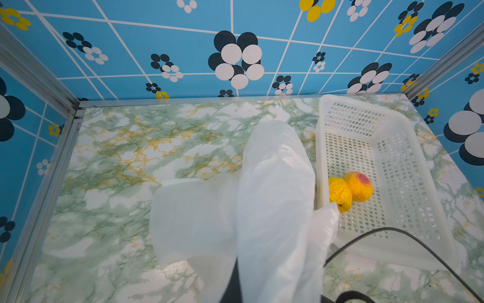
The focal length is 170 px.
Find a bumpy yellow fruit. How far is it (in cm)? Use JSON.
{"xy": [340, 192], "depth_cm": 37.7}
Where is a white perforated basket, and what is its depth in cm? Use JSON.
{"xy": [367, 141], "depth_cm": 53.9}
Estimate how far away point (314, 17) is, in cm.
41.1
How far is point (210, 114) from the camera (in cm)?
50.1
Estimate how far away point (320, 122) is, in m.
0.415
